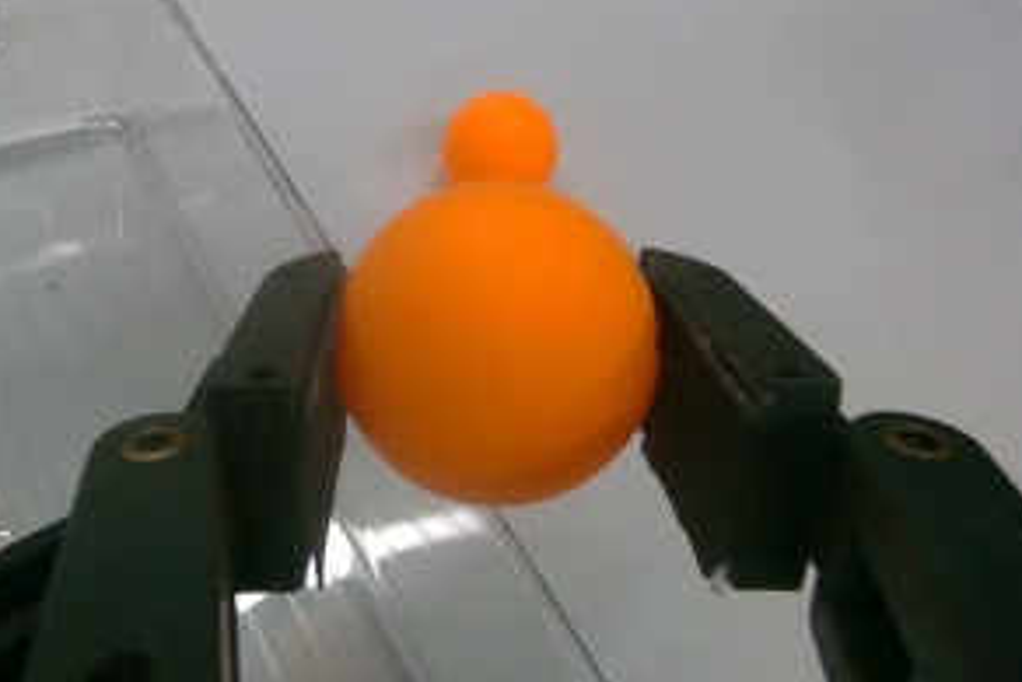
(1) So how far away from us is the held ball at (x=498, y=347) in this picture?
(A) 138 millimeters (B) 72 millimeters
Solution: B
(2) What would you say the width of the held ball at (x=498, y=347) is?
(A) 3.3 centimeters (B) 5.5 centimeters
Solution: A
